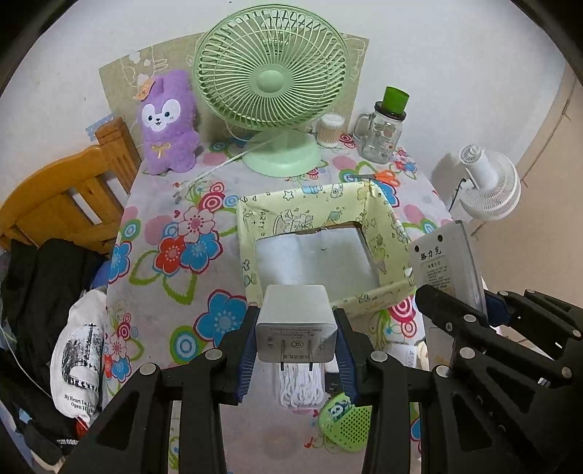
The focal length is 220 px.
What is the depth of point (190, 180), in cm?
41.2
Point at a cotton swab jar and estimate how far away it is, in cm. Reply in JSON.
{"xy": [330, 129], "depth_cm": 45.1}
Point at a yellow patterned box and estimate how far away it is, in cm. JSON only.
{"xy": [251, 252], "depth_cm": 24.0}
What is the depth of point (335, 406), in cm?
23.0
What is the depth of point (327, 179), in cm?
43.3
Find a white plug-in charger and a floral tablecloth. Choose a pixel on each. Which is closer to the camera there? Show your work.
White plug-in charger: pixel (295, 321), depth ≈ 10.3 cm
Floral tablecloth: pixel (164, 263), depth ≈ 31.8 cm
Compare the depths: 10.3 < 31.8
Closer to the camera: white plug-in charger
